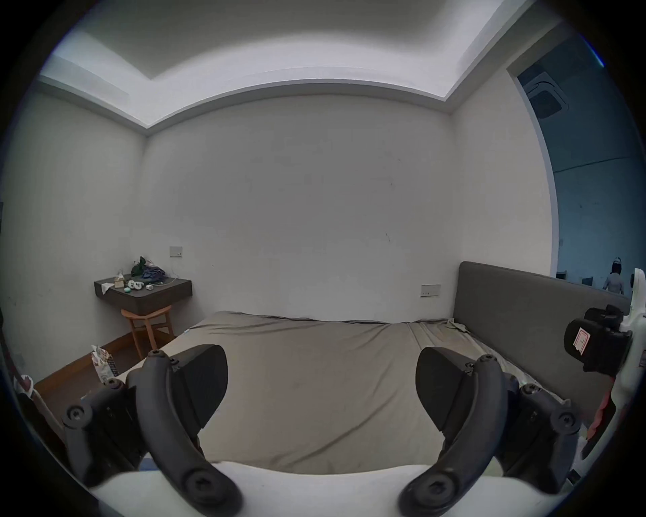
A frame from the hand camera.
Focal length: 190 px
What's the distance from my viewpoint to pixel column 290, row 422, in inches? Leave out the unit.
19.3
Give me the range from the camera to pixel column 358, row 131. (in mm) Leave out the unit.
1249
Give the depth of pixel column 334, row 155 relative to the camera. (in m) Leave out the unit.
1.277
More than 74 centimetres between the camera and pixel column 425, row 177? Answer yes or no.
Yes.
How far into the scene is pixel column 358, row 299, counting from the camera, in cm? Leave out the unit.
137.6
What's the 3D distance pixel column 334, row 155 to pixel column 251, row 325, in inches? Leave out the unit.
53.9
